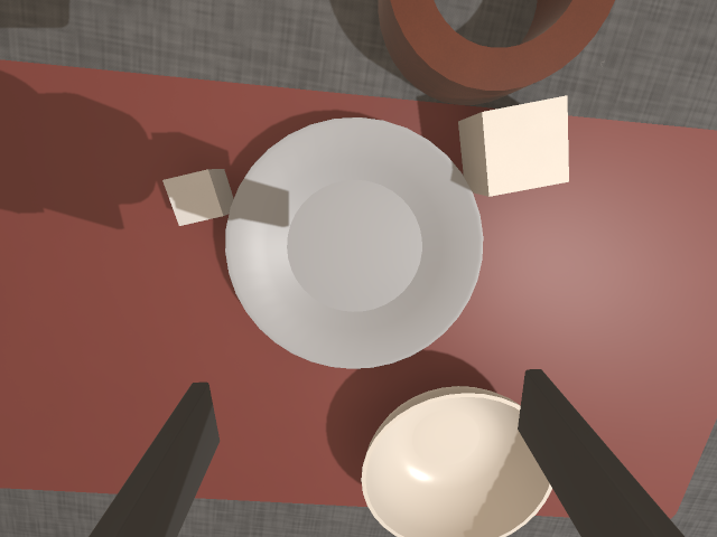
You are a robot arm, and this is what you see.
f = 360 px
Distance of the block seen at (515, 147) from the lens? In millimetres, please.
Answer:
About 197 millimetres.
Which of the two, the cube seen at (199, 196) or the bowl seen at (453, 467), is further from the camera?
Answer:
The bowl.
need distance the bowl seen at (453, 467) to point (627, 369)
In millimetres, please.
Answer:
About 161 millimetres.
Given 610 millimetres, is the plate seen at (354, 243) nearer the camera than that? (yes/no)
Answer:
Yes.
Please give distance of the block seen at (515, 147) from point (573, 172). In millimetres, please.
Answer:
About 76 millimetres.
Identify whichever of point (264, 232) and point (461, 87) lies farther from the camera.
Answer:
Point (264, 232).
So is point (610, 220) further from the camera than 100 millimetres, would you say? (yes/no)
Answer:
Yes.
